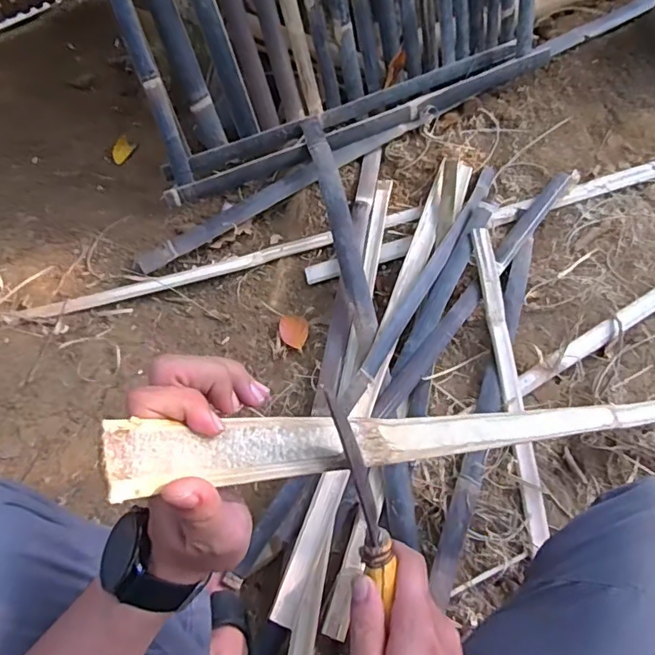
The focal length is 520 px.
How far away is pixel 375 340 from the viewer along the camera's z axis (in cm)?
85.4

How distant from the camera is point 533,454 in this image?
788 mm

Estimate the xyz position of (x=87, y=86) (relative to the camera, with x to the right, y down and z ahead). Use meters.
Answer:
(-0.611, -0.615, 1.346)

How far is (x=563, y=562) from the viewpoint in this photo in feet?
1.52

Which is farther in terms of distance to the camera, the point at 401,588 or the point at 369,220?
the point at 369,220

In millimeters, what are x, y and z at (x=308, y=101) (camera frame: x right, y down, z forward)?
(-37, -473, 1090)

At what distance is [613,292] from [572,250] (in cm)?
11.6

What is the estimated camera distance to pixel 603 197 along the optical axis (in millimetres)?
1032

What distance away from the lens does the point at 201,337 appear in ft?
3.22

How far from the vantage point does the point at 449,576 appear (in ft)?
2.33

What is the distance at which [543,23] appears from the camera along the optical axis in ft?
4.06

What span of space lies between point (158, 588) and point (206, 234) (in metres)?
0.85

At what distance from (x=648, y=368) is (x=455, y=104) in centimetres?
68.3

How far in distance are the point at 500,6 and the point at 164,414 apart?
1235 mm

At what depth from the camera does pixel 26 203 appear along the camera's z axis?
116.5 cm

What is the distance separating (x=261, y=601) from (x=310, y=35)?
1005 millimetres

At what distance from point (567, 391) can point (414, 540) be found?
356 millimetres

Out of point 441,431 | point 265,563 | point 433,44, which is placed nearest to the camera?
point 441,431

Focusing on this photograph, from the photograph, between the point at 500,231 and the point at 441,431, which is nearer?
the point at 441,431

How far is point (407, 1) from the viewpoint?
3.432 feet

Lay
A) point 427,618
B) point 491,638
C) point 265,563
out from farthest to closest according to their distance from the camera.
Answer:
point 265,563, point 491,638, point 427,618

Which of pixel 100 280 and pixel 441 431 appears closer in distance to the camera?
pixel 441 431

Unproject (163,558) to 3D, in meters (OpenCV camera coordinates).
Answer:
(-0.090, 0.127, 0.287)
